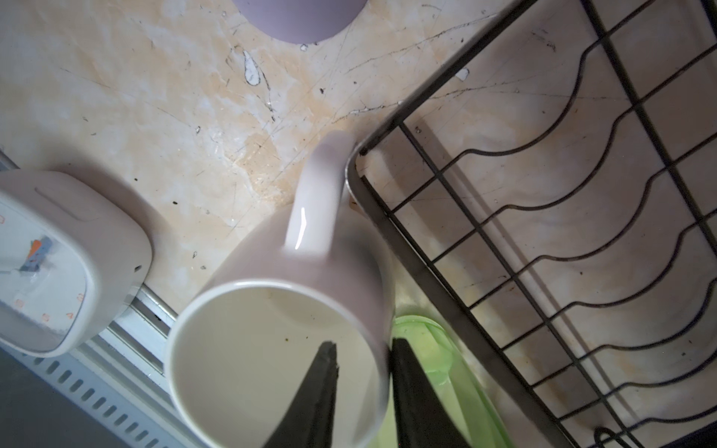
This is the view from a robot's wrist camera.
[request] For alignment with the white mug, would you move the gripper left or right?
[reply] left
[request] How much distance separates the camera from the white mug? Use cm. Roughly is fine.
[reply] 8 cm
